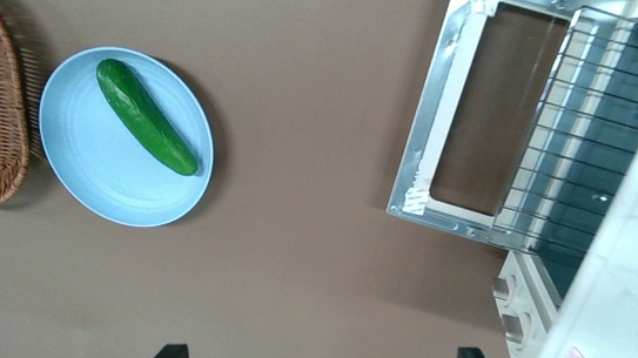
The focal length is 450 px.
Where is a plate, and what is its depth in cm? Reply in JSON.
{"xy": [94, 155], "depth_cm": 58.5}
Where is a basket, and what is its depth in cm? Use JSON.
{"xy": [4, 129], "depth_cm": 58.4}
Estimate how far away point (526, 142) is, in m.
0.485
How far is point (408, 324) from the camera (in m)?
0.630
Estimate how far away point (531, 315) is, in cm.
42.2
